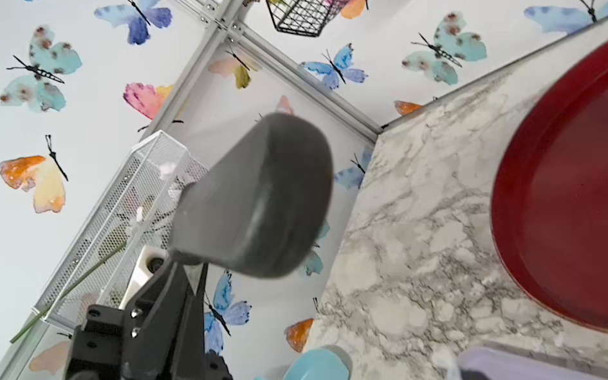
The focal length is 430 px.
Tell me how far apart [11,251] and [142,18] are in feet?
1.457

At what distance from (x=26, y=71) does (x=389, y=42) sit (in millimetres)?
620

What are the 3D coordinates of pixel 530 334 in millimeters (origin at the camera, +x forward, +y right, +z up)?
(426, 204, -121)

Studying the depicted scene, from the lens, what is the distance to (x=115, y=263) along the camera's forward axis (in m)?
0.543

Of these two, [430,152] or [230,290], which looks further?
[230,290]

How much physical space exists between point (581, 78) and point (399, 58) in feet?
1.041

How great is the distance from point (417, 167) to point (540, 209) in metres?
0.262

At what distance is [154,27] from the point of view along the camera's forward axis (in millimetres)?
788

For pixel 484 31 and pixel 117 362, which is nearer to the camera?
pixel 117 362

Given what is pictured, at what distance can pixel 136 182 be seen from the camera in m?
0.676

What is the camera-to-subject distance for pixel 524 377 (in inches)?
16.07

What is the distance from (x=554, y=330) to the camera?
40.9 centimetres

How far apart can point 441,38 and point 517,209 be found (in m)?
0.312

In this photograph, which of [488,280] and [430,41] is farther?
[430,41]

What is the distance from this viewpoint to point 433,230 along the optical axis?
2.019 ft

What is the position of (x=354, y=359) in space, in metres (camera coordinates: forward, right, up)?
(0.619, 0.066, -0.214)

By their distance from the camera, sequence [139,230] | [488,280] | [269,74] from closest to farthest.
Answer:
[488,280], [139,230], [269,74]

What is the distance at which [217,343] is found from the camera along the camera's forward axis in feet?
2.487

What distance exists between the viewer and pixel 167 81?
2.587 feet

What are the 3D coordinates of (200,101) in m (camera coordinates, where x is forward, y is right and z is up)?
(0.814, -0.203, 0.161)

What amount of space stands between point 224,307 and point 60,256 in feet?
0.934

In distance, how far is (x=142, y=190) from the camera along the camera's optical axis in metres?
0.677

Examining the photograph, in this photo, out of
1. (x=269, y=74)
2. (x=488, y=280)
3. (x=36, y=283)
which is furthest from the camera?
(x=269, y=74)
